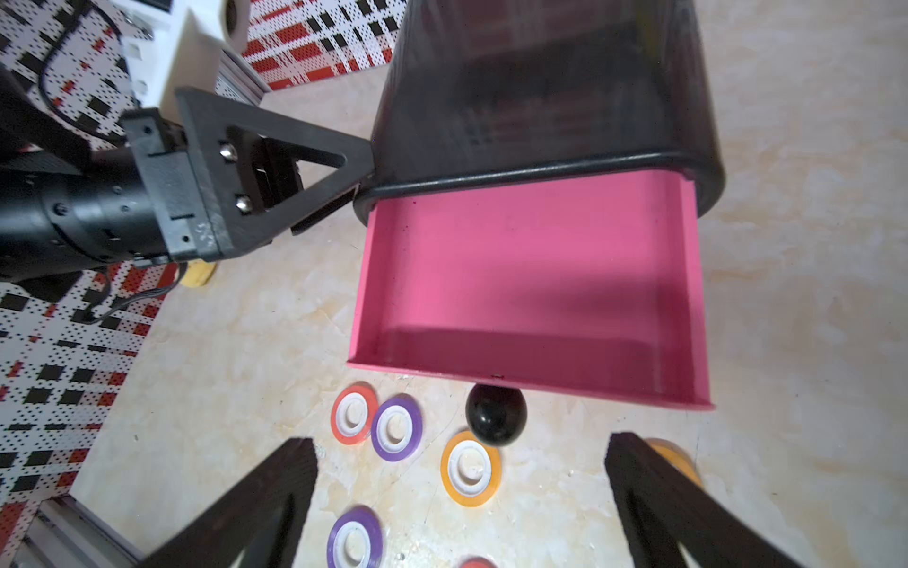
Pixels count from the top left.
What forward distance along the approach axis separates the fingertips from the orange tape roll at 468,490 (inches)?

~4.4 inches

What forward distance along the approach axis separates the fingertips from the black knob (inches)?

~2.0 inches

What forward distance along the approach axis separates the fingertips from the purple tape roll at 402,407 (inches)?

~6.8 inches

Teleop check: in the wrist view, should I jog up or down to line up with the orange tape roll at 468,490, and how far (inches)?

7.5 inches down

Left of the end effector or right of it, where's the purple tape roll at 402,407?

left

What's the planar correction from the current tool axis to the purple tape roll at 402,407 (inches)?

2.2 inches left and 6.5 inches down

